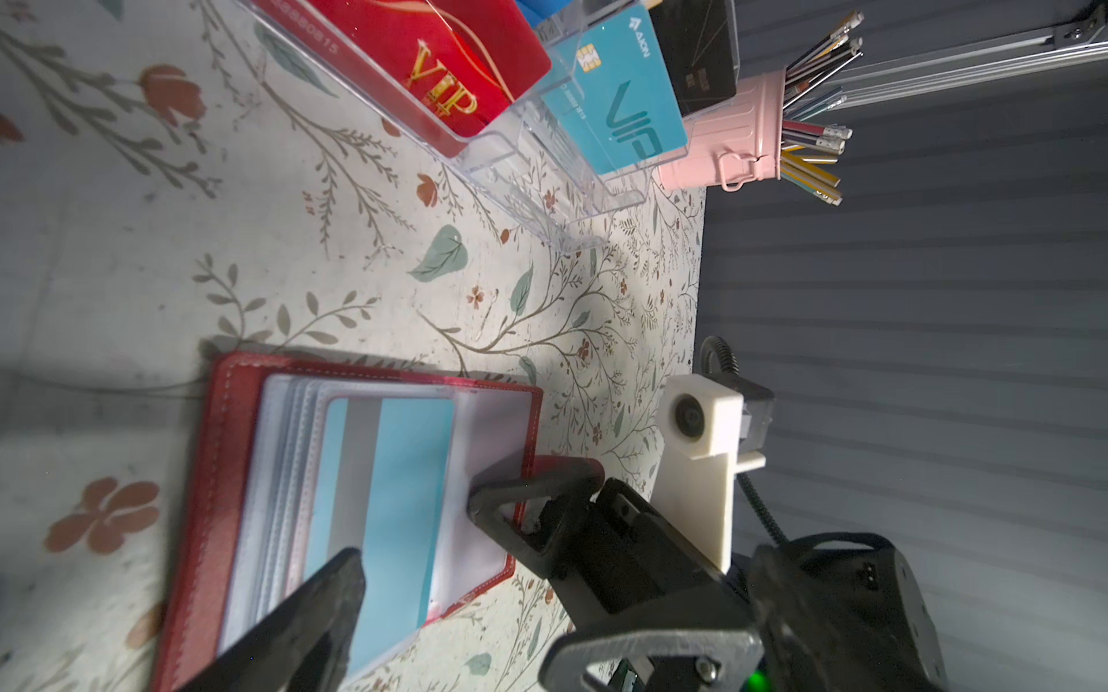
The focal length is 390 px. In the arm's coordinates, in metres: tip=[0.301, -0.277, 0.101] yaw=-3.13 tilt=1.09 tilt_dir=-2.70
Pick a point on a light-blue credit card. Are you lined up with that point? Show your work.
Light-blue credit card: pixel (396, 497)
Spot straight below the gripper: (361, 500)
Offset right in the image: about 0.014 m
Offset up in the image: about -0.005 m
Image right, in the arm's axes = (cos(yaw), sin(yaw)) = (cos(-3.13), sin(-3.13)) = (-1.000, -0.012)
Image up, in the arm's axes = (-sin(yaw), cos(yaw)) = (0.012, -1.000)
Move = offset right * image right + offset up * image up = 0.014 * (-1.000, -0.012) + (-0.005) * (0.012, -1.000) = (-0.014, 0.005) m
Target = tip + move = (0.301, -0.277) + (-0.014, 0.005) = (0.287, -0.272) m
Distance to move = sqrt((-0.014)^2 + 0.005^2) = 0.015 m
Lined up (within 0.02 m)? 0.015 < 0.02, so yes
